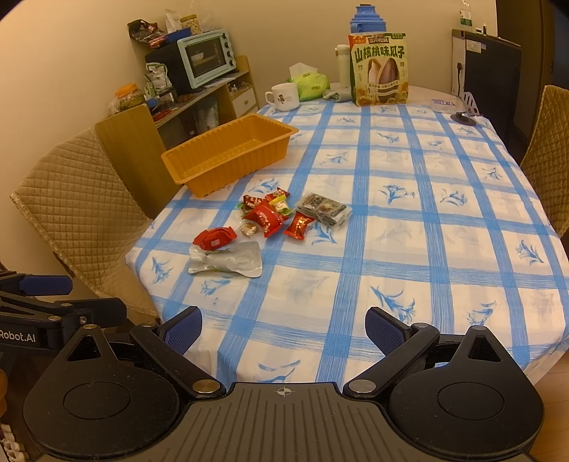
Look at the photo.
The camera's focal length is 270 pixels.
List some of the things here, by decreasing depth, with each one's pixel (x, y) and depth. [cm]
- toaster oven: [191, 62]; 107.1 cm
- wooden cabinet: [135, 144]; 96.0 cm
- green tissue pack: [310, 85]; 82.0 cm
- white thermos bottle: [342, 51]; 79.3 cm
- beige quilted chair: [74, 197]; 76.7 cm
- white mug: [285, 95]; 75.7 cm
- orange plastic basket: [212, 160]; 63.7 cm
- red snack packet: [249, 202]; 43.9 cm
- clear plastic snack packet: [248, 229]; 41.6 cm
- red snack packet: [263, 214]; 40.4 cm
- red snack packet: [209, 239]; 40.3 cm
- red snack packet: [297, 229]; 39.3 cm
- clear plastic snack packet: [332, 213]; 39.0 cm
- clear plastic snack packet: [244, 258]; 37.2 cm

